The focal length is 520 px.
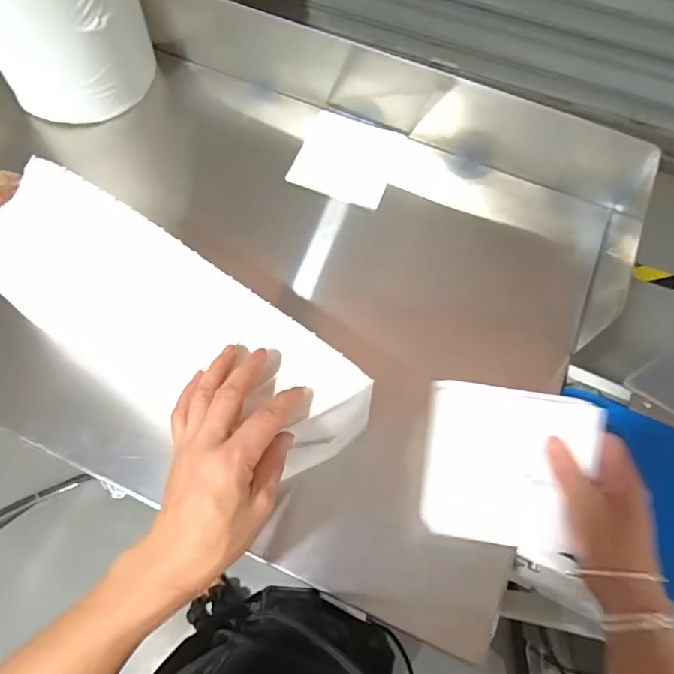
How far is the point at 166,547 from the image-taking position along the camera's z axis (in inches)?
12.15

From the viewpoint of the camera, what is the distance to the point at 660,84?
2116 mm

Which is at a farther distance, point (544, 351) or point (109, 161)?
point (109, 161)

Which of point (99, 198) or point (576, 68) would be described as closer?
point (99, 198)

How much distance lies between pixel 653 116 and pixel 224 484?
2.517 meters

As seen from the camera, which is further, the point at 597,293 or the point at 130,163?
the point at 130,163

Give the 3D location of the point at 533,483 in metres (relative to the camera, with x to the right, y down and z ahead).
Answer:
(0.158, 0.118, 0.417)

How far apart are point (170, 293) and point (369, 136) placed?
0.351m

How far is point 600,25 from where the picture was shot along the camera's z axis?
211.7 cm

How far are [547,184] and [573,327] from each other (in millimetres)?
197

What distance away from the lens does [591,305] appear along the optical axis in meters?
0.551

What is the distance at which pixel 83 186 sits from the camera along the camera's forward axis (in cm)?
45.0

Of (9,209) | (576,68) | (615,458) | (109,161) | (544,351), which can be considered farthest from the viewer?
(576,68)

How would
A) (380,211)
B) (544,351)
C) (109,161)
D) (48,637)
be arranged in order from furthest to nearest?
(109,161)
(380,211)
(544,351)
(48,637)

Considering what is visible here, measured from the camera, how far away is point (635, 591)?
14.29 inches

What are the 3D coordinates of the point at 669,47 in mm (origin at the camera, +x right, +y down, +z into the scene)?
(1300, -1133, 2029)

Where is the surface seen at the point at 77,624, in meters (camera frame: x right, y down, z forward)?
(-0.150, 0.167, 0.301)

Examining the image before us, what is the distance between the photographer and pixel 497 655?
1122 mm

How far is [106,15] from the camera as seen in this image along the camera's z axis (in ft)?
1.822

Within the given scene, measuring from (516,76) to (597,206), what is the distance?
192.7cm

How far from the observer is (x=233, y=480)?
31.1cm

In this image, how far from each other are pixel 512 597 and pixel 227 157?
1066mm

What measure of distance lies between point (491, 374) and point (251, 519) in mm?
319
